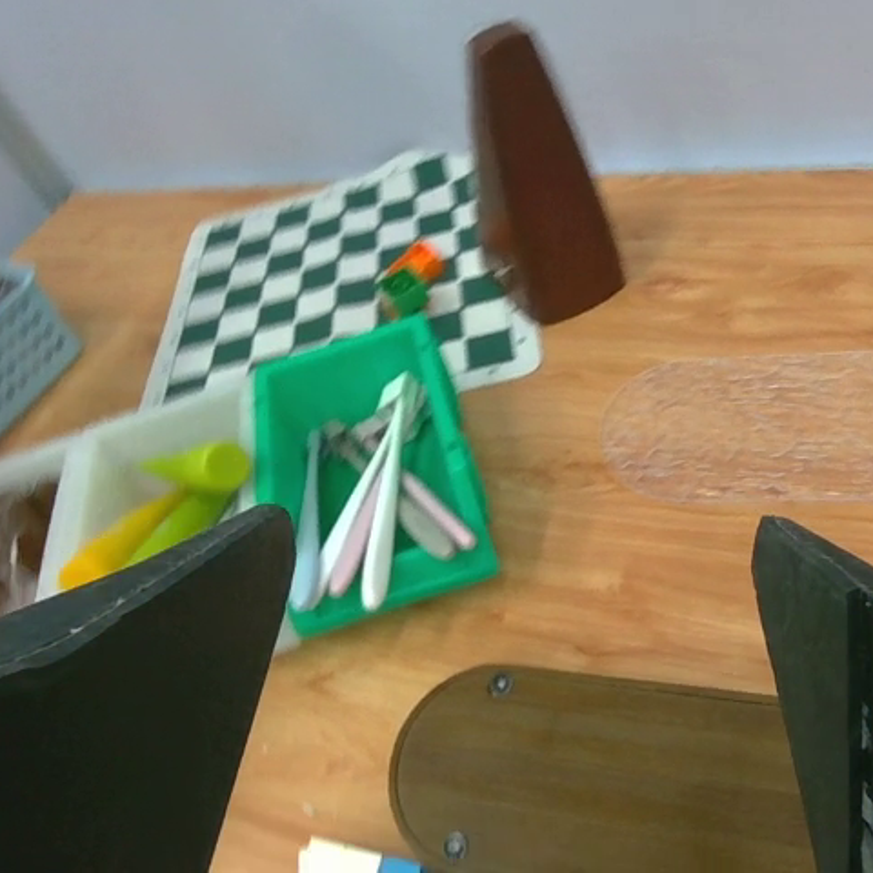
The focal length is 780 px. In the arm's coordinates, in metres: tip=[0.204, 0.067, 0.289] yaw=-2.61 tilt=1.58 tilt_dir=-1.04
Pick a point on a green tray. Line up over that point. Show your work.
Green tray: pixel (319, 386)
Going straight down, the gripper lands at: (650, 844)
Error right in the image ≈ -0.200 m
Error up in the image ≈ 0.282 m
Image right, in the arm's axes = (cos(yaw), sin(yaw)) = (cos(-2.61), sin(-2.61)) = (-0.862, -0.507)
Image up, in the arm's axes = (-sin(yaw), cos(yaw)) = (0.507, -0.862)
Move = error right · image right + error up · image up = -0.200 · (-0.862, -0.507) + 0.282 · (0.507, -0.862) = (0.315, -0.142) m
Target = tip + move = (0.204, 0.067) + (0.315, -0.142) = (0.519, -0.075) m
Length of the move = √(0.315² + (-0.142)²) = 0.346 m
Lined up to begin with (within 0.02 m)? 0.346 ≥ 0.02, so no
